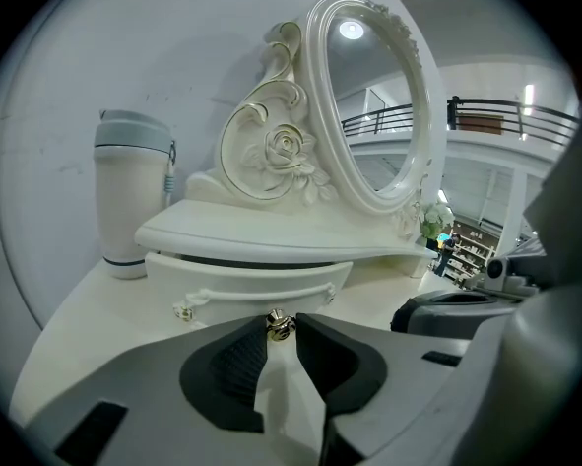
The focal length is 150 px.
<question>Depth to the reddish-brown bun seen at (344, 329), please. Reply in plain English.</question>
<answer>I can't answer that: there isn't a reddish-brown bun in the photo.</answer>
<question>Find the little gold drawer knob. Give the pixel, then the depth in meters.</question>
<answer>(280, 325), 0.096 m</answer>
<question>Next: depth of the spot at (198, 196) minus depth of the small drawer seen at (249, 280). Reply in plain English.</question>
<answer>Depth difference is 0.078 m.</answer>
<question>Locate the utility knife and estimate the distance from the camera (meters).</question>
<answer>I can't find the utility knife in this picture.</answer>
